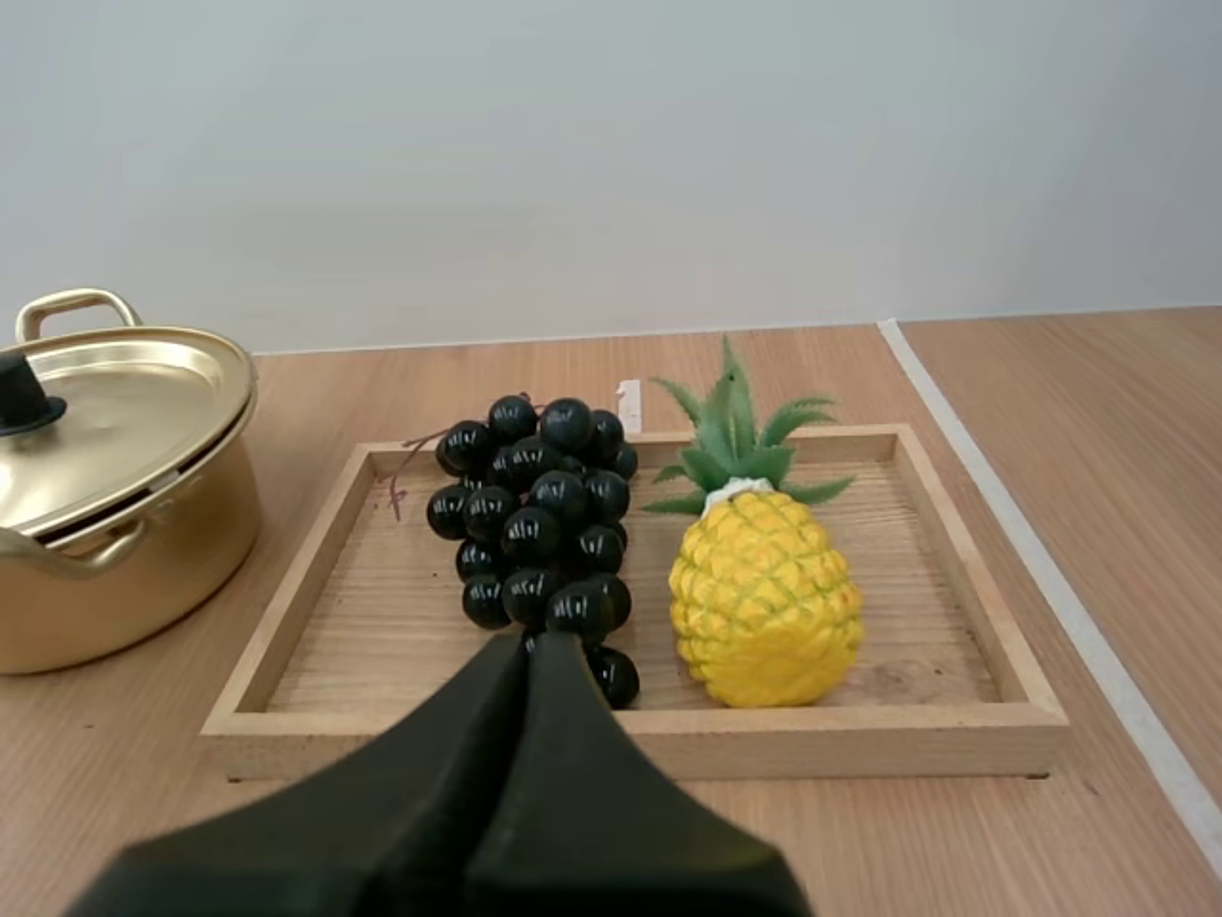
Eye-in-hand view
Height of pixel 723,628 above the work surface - 5.4cm.
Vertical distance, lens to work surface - 21.8cm.
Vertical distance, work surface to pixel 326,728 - 2.4cm.
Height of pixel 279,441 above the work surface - 0.0cm.
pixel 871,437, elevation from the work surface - 2.2cm.
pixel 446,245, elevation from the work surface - 6.7cm.
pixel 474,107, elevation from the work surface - 14.3cm.
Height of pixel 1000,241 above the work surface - 5.0cm.
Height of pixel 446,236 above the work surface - 7.3cm.
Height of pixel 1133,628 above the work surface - 0.0cm.
